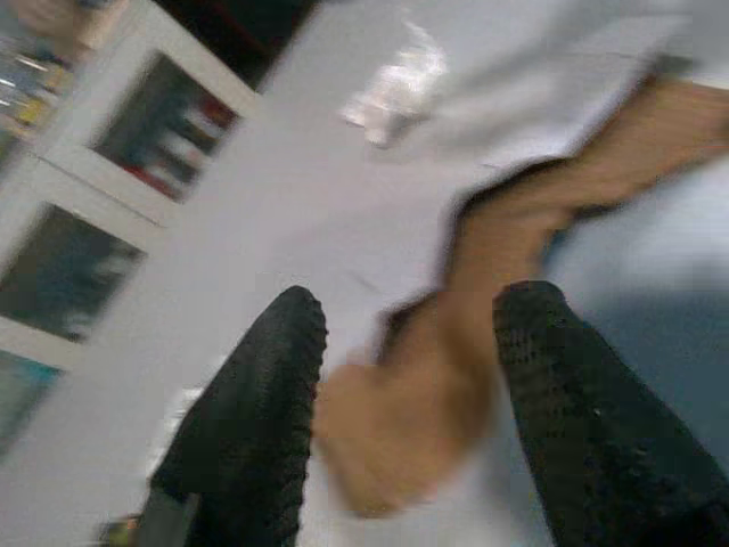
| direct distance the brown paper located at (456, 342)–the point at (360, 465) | 7.3 cm |
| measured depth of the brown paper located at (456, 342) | 20.8 cm |
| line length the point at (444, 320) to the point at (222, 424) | 16.5 cm |
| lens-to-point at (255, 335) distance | 8.1 cm |
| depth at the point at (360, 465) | 21.4 cm |
